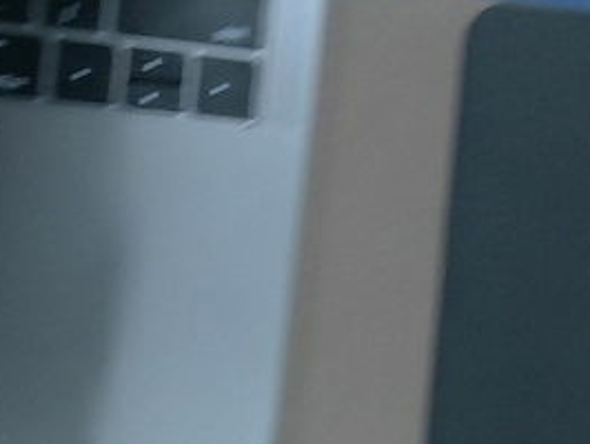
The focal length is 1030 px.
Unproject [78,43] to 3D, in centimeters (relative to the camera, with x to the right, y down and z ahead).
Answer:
(-5.7, -4.7, 27.1)

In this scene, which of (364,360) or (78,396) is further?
(364,360)

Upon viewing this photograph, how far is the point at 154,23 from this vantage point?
27.6 centimetres

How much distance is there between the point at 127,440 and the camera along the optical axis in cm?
27.1

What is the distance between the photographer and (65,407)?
0.879 ft

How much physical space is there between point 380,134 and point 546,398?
0.288 ft

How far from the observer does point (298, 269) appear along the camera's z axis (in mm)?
286

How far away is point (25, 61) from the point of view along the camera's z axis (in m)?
0.27

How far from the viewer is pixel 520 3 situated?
30.3 cm

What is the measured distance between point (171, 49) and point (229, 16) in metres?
0.02

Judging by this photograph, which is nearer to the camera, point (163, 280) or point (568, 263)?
point (163, 280)

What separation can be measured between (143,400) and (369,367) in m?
0.06

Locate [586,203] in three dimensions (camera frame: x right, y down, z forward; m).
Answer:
(0.081, -0.005, 0.304)

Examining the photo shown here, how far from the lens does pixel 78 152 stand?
271 millimetres

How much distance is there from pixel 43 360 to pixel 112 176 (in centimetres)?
5.3

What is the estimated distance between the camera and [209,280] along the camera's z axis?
10.88 inches

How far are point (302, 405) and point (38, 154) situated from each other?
99mm

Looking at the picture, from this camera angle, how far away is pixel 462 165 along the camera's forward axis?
0.975ft

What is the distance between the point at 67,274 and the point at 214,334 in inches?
1.68

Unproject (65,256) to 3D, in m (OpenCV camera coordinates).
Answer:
(-0.061, 0.009, 0.270)
